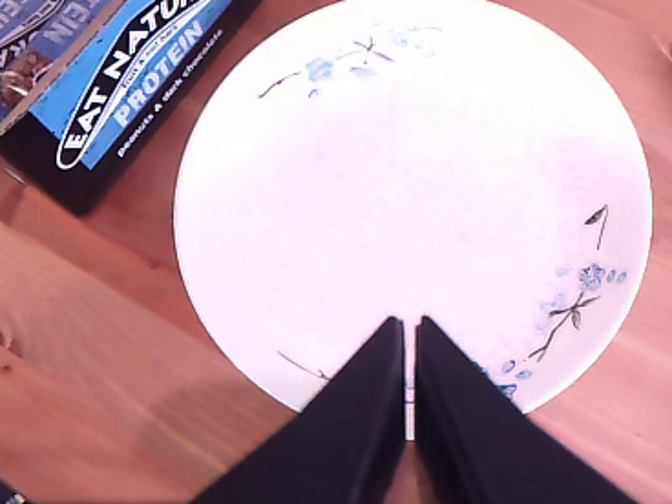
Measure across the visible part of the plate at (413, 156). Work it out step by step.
True size: about 19.3 cm
Edges: (176, 198), (651, 202)
Apparent size = sqrt((651 - 176)^2 + (202 - 198)^2) = 475 px
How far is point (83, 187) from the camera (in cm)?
36.1
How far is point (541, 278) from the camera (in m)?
0.345
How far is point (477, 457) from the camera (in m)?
0.087
